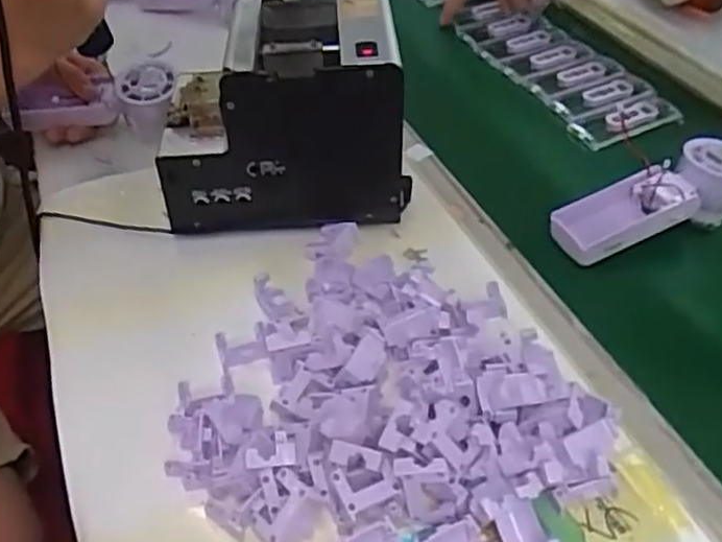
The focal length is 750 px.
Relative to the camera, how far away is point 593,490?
412 millimetres

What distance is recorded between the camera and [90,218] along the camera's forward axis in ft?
1.990

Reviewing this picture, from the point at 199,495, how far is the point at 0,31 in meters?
0.362

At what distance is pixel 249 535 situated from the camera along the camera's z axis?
41.1 cm

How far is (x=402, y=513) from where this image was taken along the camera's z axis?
0.419m

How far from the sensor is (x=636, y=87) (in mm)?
769

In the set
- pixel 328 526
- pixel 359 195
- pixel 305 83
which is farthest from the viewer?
pixel 359 195

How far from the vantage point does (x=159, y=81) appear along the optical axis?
0.658m

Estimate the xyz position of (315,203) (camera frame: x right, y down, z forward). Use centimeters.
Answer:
(-3.5, -5.2, 57.3)

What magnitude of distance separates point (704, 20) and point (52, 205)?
0.755 metres

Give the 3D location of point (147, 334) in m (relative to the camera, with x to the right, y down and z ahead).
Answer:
(-0.151, 0.045, 0.525)

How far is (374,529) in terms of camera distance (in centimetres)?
40.2

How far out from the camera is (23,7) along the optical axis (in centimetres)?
56.6

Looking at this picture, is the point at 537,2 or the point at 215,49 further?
the point at 215,49

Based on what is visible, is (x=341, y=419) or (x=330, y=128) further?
(x=330, y=128)

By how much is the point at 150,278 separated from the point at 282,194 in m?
0.122

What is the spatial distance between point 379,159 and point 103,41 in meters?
0.278

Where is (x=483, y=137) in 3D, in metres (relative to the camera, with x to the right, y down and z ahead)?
(0.138, -0.151, 0.851)

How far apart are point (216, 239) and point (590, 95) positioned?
1.357 ft

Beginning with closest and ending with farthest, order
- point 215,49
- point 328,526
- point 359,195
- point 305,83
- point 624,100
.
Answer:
point 328,526 → point 305,83 → point 359,195 → point 624,100 → point 215,49

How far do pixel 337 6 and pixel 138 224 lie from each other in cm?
23.5

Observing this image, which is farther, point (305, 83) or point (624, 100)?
point (624, 100)

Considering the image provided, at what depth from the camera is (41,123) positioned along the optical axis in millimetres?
687
